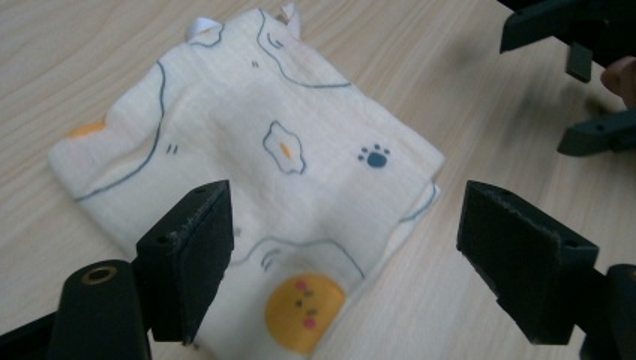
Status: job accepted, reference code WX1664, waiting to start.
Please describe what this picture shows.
A folded white cloth with blue lines, a paw print and orange shapes lies on a light wood-grain surface, with black gripper jaws in front and another dark gripper and some fingers at the upper right.
0.53 meters: is pixel [449, 102] farther than that from the camera?
No
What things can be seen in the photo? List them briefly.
Patterned cloth, black gripper jaws, part of a hand, wooden surface
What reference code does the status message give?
The reference code is WX1664.
Guess how far pixel [75, 60] is from the lens.
Around 0.180 meters
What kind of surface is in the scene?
It is a pale surface with a wood grain look.
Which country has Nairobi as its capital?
Nairobi is the capital of Kenya.
